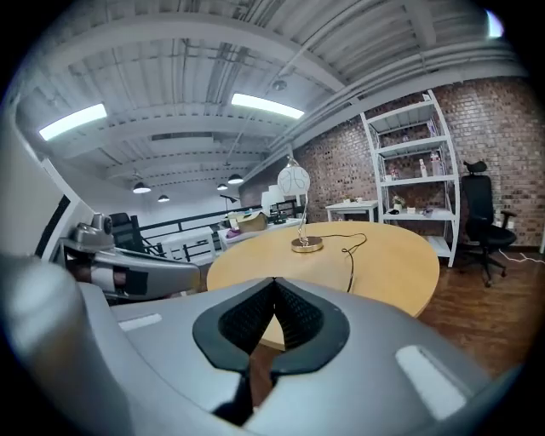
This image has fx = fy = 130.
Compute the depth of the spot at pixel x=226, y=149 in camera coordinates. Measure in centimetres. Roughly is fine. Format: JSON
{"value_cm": 382}

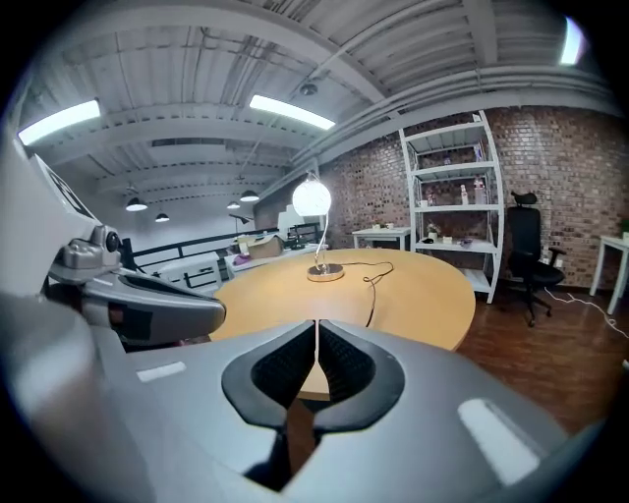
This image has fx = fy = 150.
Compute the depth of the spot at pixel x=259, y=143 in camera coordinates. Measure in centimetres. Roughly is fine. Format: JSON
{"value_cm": 290}

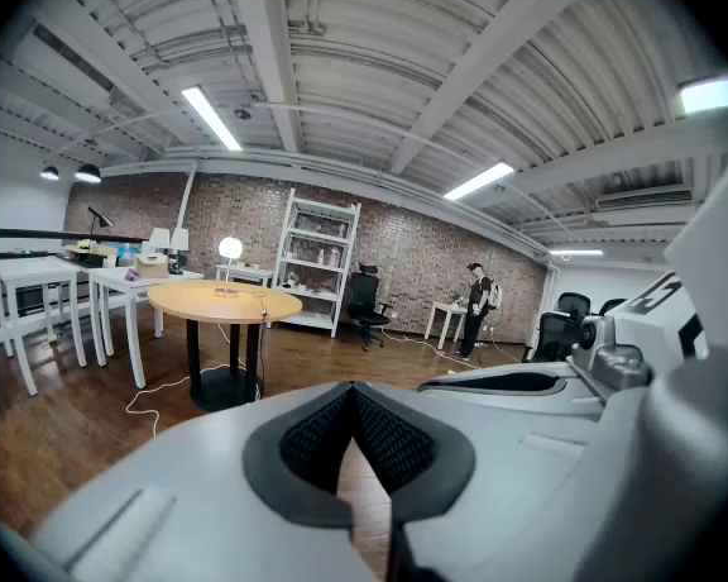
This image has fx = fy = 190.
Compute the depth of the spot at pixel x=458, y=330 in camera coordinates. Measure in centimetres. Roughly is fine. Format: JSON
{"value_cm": 380}

